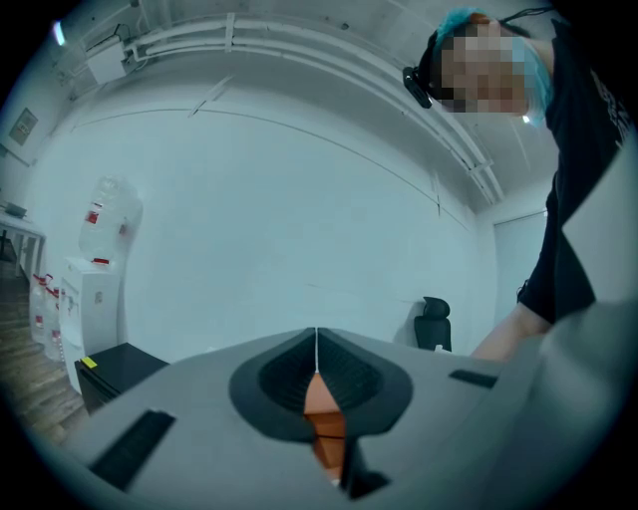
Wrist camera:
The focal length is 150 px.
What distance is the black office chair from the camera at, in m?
0.95m

